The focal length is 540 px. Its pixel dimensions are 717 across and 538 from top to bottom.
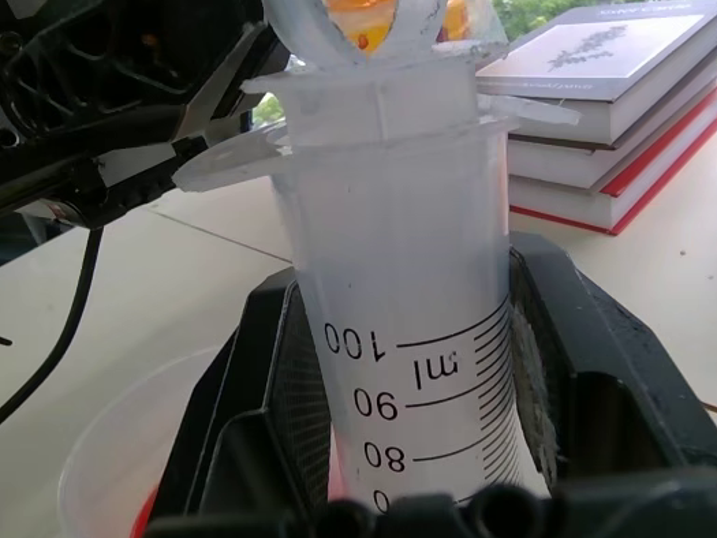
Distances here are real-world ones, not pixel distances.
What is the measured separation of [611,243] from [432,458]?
0.34 metres

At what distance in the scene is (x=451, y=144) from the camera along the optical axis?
0.228 feet

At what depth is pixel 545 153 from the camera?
16.24 inches

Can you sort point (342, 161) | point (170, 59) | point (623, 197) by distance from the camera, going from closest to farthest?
point (342, 161)
point (170, 59)
point (623, 197)

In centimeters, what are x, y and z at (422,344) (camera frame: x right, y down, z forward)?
(0.9, 1.1, 7.7)

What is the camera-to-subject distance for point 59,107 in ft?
0.34

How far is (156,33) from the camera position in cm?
9.5

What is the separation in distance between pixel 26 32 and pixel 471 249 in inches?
4.02

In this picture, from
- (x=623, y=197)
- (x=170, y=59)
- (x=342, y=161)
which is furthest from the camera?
(x=623, y=197)

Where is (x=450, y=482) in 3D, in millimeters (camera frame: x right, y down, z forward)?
(15, 34, 87)

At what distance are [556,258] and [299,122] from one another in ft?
0.14

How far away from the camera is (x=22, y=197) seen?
0.11 m

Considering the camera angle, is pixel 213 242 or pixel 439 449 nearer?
pixel 439 449

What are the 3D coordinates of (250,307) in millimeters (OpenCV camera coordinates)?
(-17, 6, 83)

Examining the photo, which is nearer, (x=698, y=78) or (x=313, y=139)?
(x=313, y=139)

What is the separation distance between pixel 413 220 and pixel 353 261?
10 millimetres

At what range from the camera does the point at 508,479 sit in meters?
0.09

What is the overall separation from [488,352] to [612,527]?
0.03 m

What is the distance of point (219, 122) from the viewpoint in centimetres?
12.1

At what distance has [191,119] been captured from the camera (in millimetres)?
108

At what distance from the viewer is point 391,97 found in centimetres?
6.7

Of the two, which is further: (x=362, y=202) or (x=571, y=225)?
(x=571, y=225)

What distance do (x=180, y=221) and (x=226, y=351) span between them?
0.52 metres
